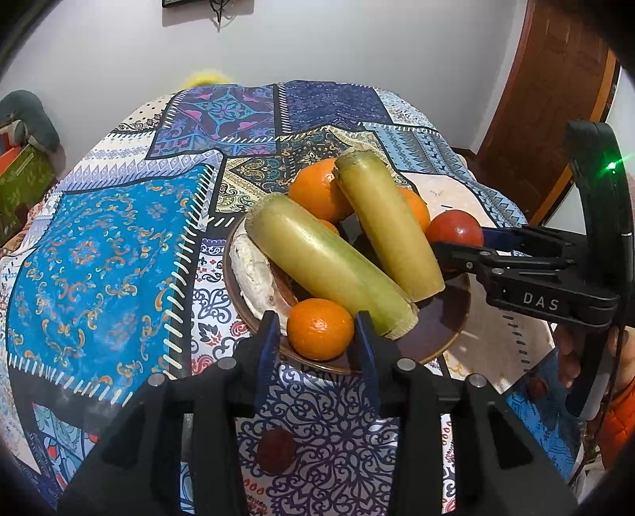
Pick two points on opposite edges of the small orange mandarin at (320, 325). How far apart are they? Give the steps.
Actual size ≈ 3.2 cm
Opposite edges: (320, 298), (320, 361)
Size in the image = 361 - 298 = 63 px
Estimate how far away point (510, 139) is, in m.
1.325
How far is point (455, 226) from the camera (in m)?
0.160
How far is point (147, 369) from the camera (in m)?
0.117
